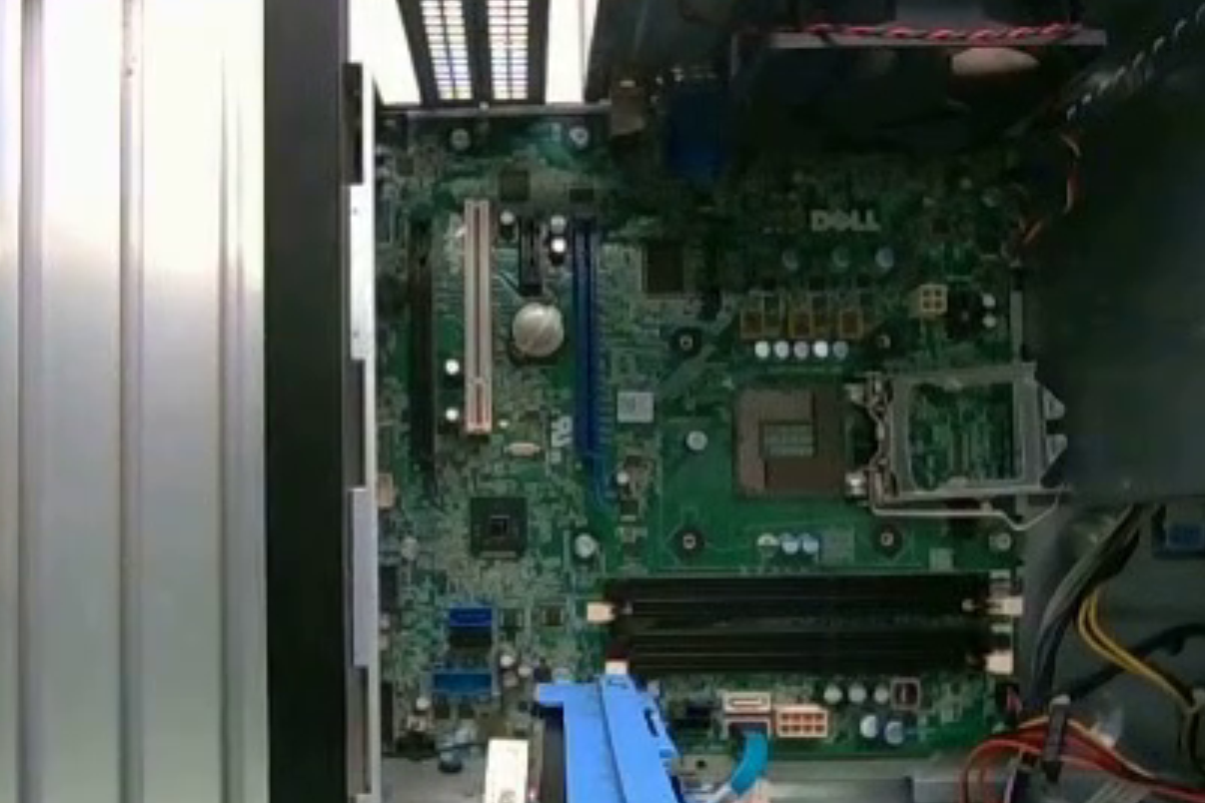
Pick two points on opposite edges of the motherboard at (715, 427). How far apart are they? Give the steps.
Physical size ≈ 21.5 cm
Edges: (713, 740), (717, 168)
Size in pixels = √((717 - 713)² + (740 - 168)²) = 572 px
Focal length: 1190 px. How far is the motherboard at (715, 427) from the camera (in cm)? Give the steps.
Distance = focal length · physical size / size in pixels = 1190 · 21.5 / 572 = 44.7 cm
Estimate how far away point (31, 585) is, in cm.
46.0
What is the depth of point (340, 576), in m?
0.289
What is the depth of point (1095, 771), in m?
0.411
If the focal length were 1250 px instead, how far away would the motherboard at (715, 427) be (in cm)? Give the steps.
Distance = focal length · physical size / size in pixels = 1250 · 21.5 / 572 = 47.0 cm
